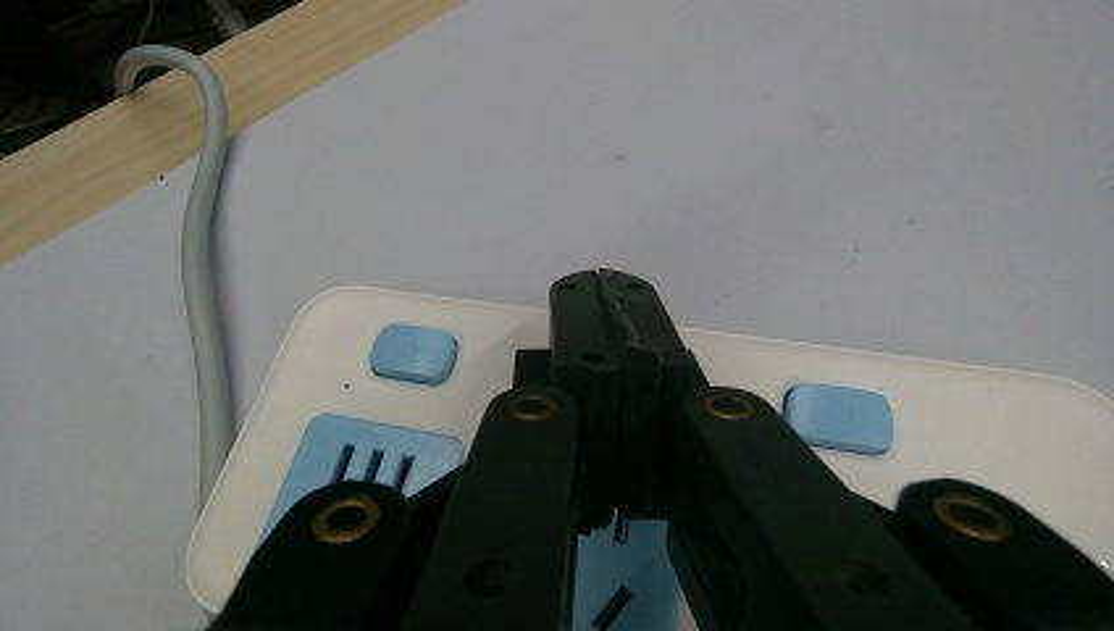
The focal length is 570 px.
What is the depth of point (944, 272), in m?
0.150
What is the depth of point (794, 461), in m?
0.065
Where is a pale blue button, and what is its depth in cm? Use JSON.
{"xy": [416, 350], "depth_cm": 12.0}
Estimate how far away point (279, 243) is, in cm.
18.1
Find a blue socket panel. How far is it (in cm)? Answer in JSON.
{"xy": [382, 464], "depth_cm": 11.0}
